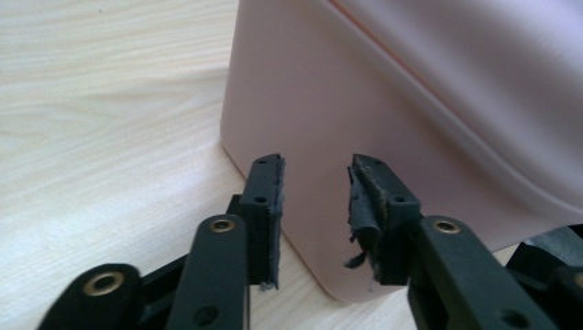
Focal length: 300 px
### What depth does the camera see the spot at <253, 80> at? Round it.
6 inches

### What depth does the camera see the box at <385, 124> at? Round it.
4 inches

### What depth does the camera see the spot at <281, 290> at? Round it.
6 inches

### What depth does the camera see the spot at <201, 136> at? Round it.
8 inches

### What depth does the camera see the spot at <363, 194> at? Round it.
3 inches

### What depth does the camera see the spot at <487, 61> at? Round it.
3 inches

